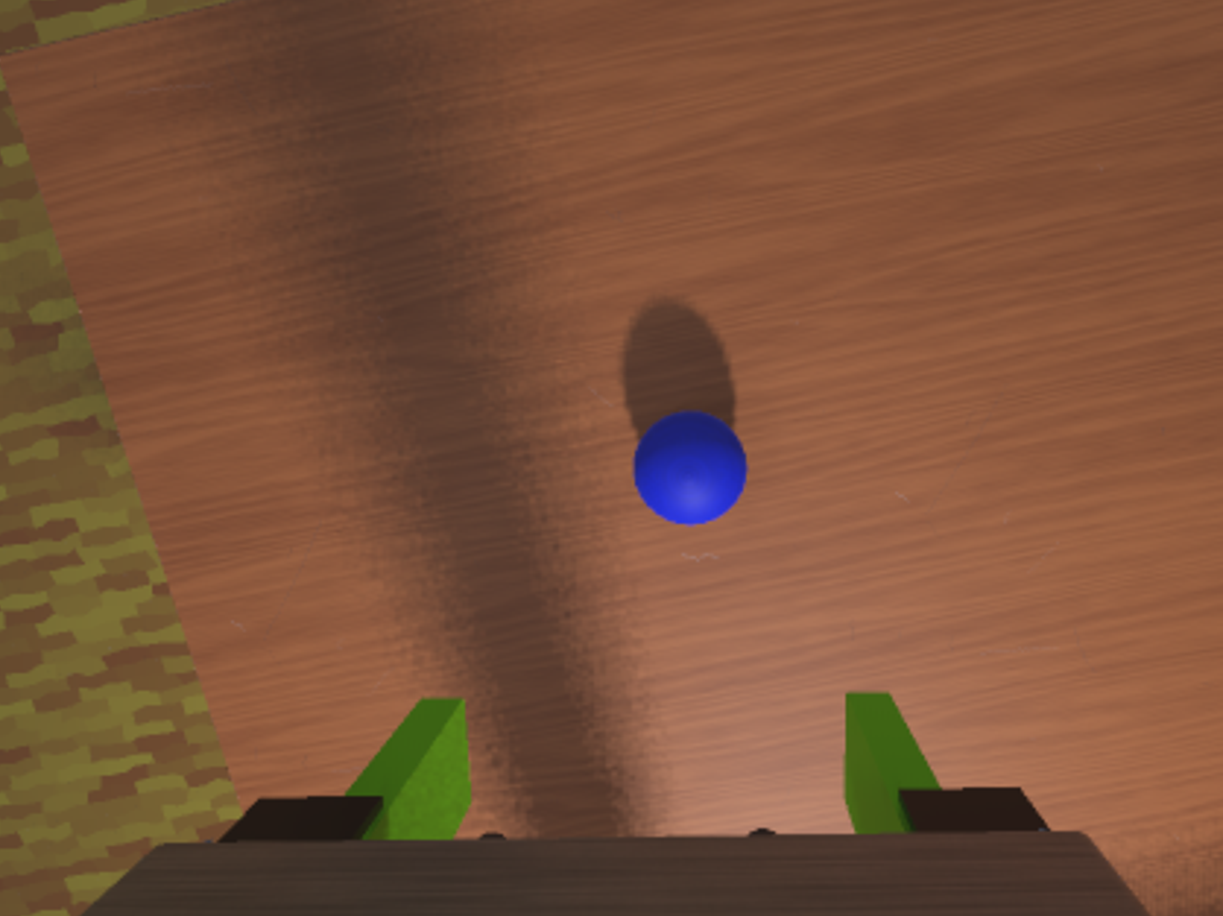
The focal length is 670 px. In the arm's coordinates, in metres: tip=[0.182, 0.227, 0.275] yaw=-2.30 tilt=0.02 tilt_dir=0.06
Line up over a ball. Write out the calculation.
Ball: pixel (689, 466)
Going straight down, the gripper lands at: (689, 522)
Gap right in the picture ≈ 0.000 m
Gap up in the picture ≈ 0.030 m
Picture right, in the arm's axes = (cos(yaw), sin(yaw)) = (cos(-2.30), sin(-2.30)) = (-0.666, -0.746)
Picture up, in the arm's axes = (-sin(yaw), cos(yaw)) = (0.746, -0.666)
Move = gap right · picture right + gap up · picture up = 0.000 · (-0.666, -0.746) + 0.030 · (0.746, -0.666) = (0.022, -0.020) m
Target = tip + move = (0.182, 0.227) + (0.022, -0.020) = (0.204, 0.207) m
Length of the move = √(0.022² + (-0.020)²) = 0.030 m
Already lined up (within 0.02 m)? 0.030 ≥ 0.02, so no
